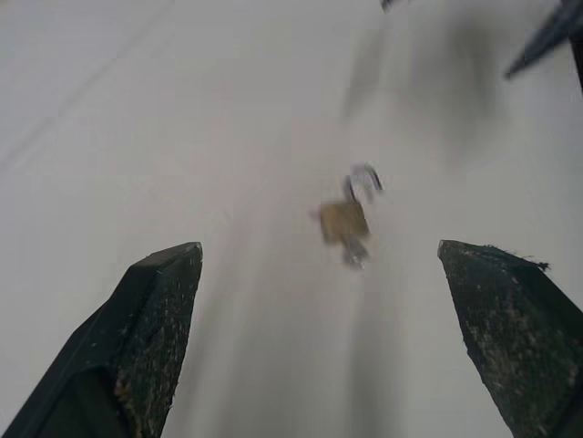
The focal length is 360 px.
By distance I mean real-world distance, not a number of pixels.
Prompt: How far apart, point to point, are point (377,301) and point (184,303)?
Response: Looks like 11.9 centimetres.

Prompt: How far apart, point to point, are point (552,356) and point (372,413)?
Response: Looks like 11.1 centimetres.

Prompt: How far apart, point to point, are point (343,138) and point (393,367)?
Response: Looks like 15.4 centimetres.

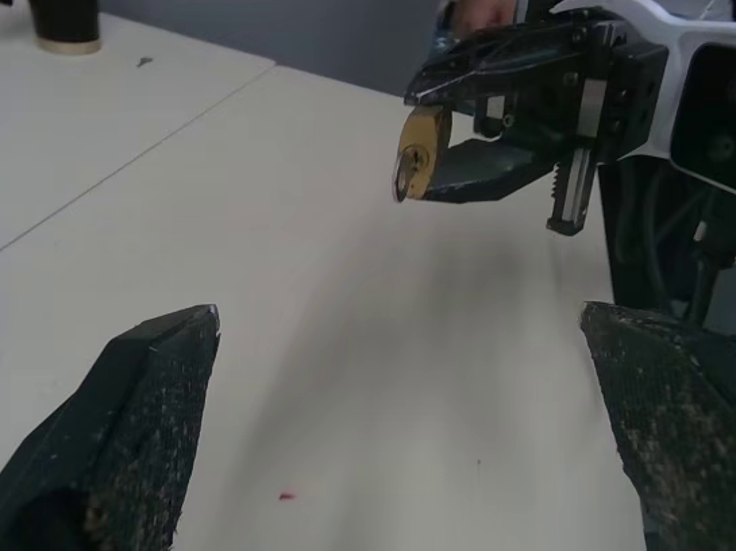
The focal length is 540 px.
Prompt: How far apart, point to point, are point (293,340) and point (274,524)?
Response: Looks like 10.4 centimetres.

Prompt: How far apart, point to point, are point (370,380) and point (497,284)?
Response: Looks like 13.2 centimetres.

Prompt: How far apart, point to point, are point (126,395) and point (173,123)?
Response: Looks like 46.5 centimetres.

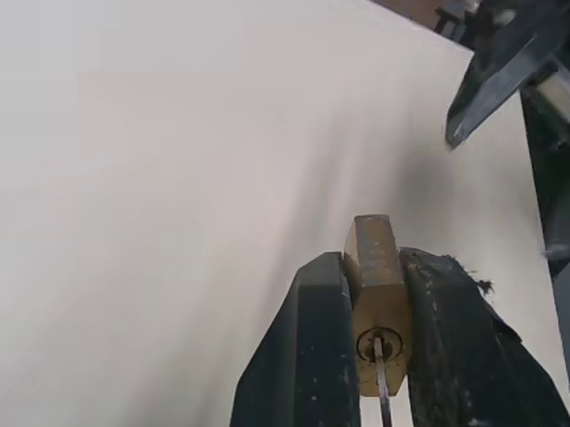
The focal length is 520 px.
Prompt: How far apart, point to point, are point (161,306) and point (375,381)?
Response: Looks like 13.1 centimetres.

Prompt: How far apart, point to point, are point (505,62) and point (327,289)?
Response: Looks like 11.2 centimetres.

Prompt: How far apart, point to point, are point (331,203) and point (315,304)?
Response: Looks like 20.7 centimetres.

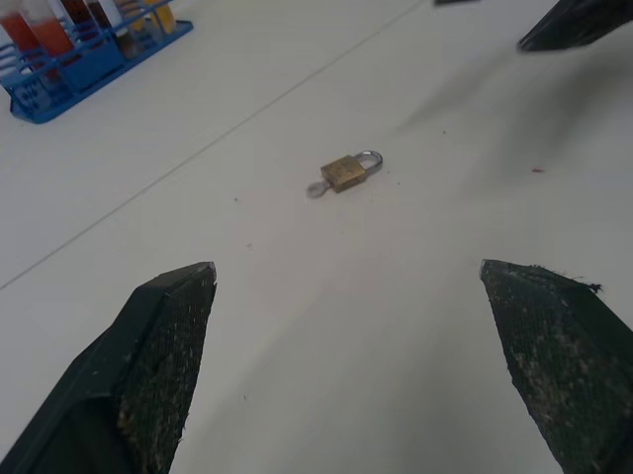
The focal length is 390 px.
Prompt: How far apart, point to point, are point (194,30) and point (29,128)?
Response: Looks like 26.9 centimetres.

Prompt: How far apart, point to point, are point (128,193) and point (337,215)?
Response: Looks like 17.6 centimetres.

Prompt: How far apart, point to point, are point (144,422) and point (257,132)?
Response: Looks like 29.1 centimetres.

